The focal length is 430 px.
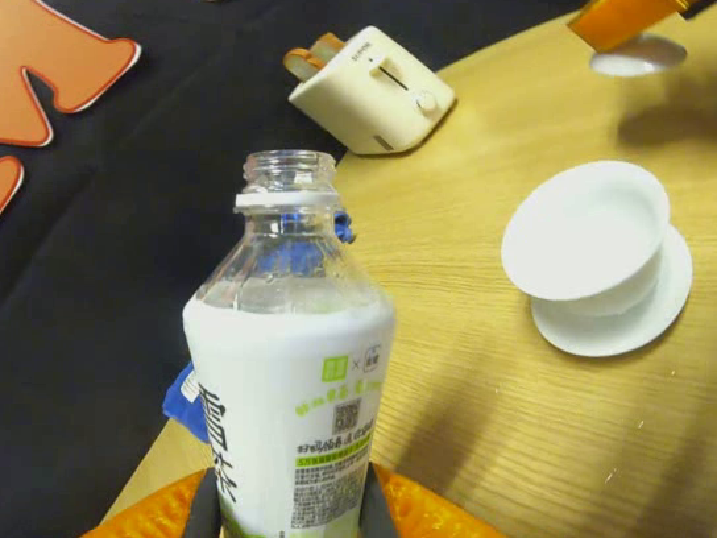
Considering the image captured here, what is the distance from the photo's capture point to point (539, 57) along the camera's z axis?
410 mm

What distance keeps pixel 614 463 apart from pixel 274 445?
0.14 meters

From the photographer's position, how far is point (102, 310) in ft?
1.47

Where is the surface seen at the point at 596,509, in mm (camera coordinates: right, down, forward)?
(98, 100, 118)

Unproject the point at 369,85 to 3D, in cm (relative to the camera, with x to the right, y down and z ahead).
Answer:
(2.0, -22.6, 42.0)

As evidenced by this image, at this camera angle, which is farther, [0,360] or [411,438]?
[0,360]

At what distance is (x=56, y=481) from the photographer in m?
0.40

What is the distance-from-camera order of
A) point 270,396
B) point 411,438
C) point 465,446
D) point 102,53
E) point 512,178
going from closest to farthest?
point 270,396, point 465,446, point 411,438, point 512,178, point 102,53

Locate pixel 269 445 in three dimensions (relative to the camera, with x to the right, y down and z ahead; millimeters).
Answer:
(-20, 48, 91)

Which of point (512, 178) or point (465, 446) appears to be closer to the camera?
point (465, 446)

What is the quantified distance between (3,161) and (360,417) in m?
0.55

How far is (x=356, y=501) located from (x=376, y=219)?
1.157 ft

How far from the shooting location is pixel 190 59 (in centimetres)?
48.2

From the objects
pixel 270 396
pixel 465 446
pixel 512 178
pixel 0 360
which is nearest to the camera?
pixel 270 396

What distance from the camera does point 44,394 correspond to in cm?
40.4

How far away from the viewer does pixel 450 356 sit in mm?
237

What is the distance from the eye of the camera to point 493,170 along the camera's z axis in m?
0.33

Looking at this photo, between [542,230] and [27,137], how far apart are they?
553 mm

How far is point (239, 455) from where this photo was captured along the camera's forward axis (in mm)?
94

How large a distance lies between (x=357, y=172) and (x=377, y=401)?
1.724 feet

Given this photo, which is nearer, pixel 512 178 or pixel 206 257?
pixel 512 178

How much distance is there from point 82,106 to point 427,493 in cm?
57.4

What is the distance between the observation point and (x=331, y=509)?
0.328 ft
